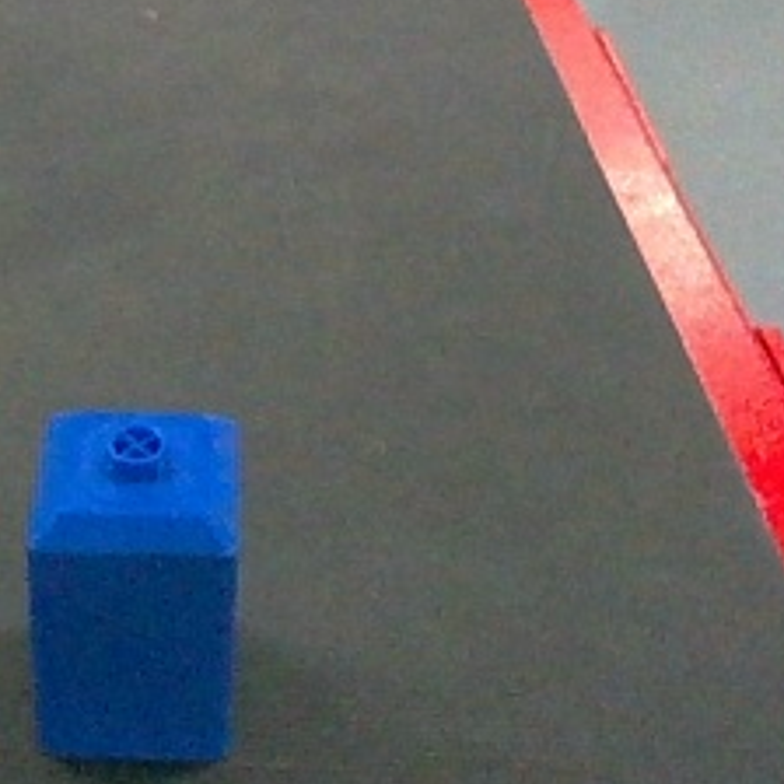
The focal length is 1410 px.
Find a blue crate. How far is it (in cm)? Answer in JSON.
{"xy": [138, 502], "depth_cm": 30.5}
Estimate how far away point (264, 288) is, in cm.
51.7
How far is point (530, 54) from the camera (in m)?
0.717
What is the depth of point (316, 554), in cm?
39.7
